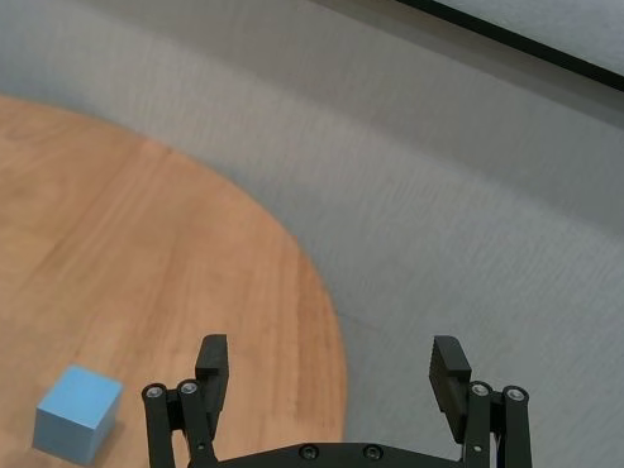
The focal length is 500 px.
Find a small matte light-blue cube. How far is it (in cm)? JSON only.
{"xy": [76, 411], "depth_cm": 23.8}
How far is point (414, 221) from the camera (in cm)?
55.1
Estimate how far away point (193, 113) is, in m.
0.571
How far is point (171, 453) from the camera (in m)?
0.121
